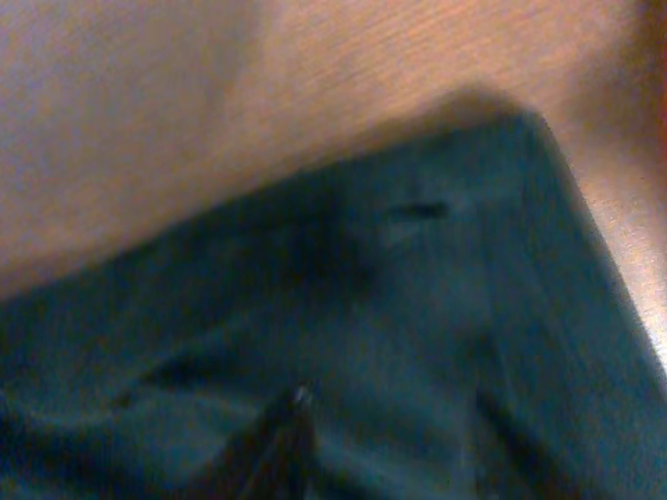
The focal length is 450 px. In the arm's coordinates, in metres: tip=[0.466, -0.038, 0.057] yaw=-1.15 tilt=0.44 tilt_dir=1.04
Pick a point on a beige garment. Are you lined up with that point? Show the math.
Beige garment: at (135, 106)
Going straight down, the gripper lands at: (429, 342)
Offset right in the image ≈ -0.118 m
Offset up in the image ≈ 0.084 m
Image right, in the arm's axes = (cos(yaw), sin(yaw)) = (cos(-1.15), sin(-1.15)) = (0.408, -0.913)
Image up, in the arm's axes = (-sin(yaw), cos(yaw)) = (0.913, 0.408)
Move = offset right * image right + offset up * image up = -0.118 * (0.408, -0.913) + 0.084 * (0.913, 0.408) = (0.029, 0.142) m
New position = tip + move = (0.466, -0.038) + (0.029, 0.142) = (0.495, 0.104) m
Distance to move = sqrt(0.029^2 + 0.142^2) = 0.145 m
Lined up (within 0.02 m)? 0.145 >= 0.02, so no
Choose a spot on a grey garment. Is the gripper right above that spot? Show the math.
Grey garment: at (398, 282)
Going straight down, the gripper lands at: (429, 342)
Offset right in the image ≈ -0.010 m
Offset up in the image ≈ 0.019 m
Image right, in the arm's axes = (cos(yaw), sin(yaw)) = (cos(-1.15), sin(-1.15)) = (0.408, -0.913)
Image up, in the arm's axes = (-sin(yaw), cos(yaw)) = (0.913, 0.408)
Move = offset right * image right + offset up * image up = -0.010 * (0.408, -0.913) + 0.019 * (0.913, 0.408) = (0.013, 0.017) m
New position = tip + move = (0.466, -0.038) + (0.013, 0.017) = (0.479, -0.021) m
Distance to move = sqrt(0.013^2 + 0.017^2) = 0.021 m
Lined up (within 0.02 m)? 0.021 >= 0.02, so no
